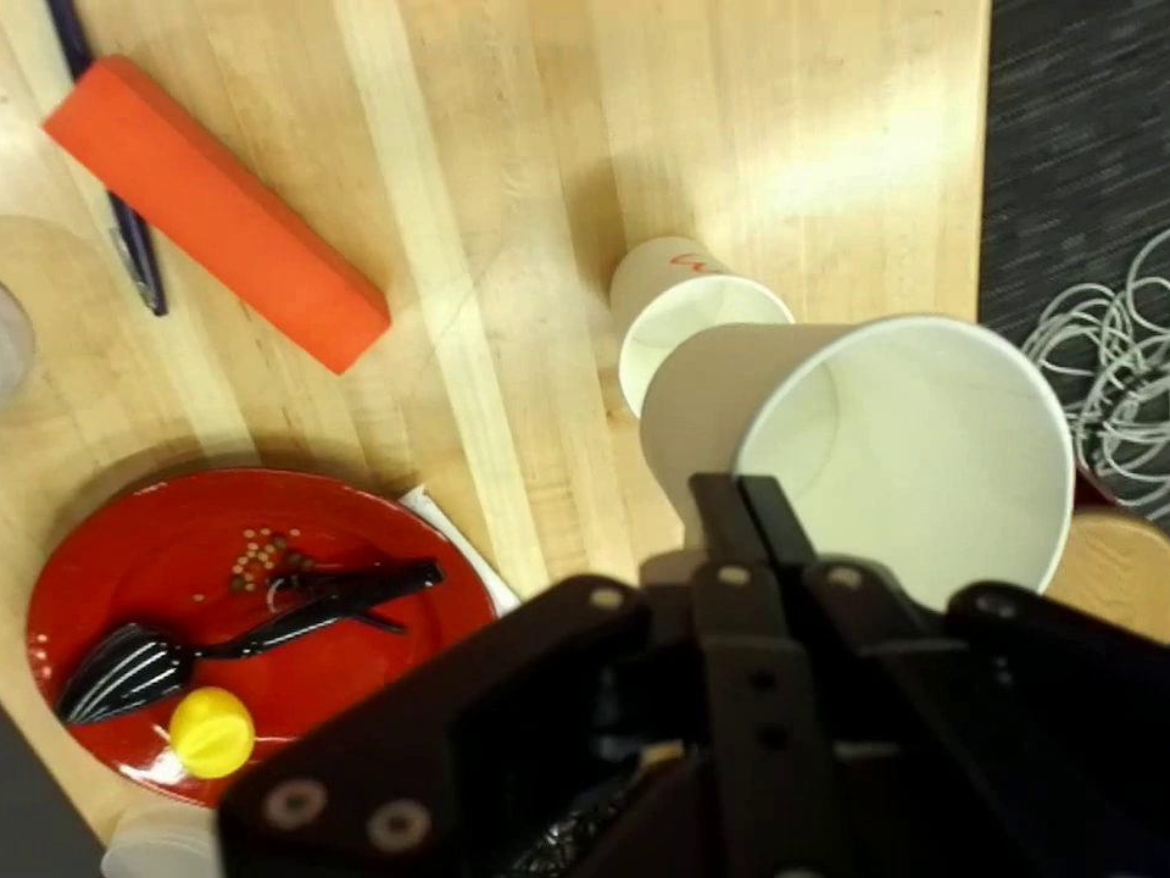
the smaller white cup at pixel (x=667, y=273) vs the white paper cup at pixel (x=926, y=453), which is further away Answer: the smaller white cup
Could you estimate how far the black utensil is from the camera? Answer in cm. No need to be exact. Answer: around 49 cm
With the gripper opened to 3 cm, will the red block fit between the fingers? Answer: no
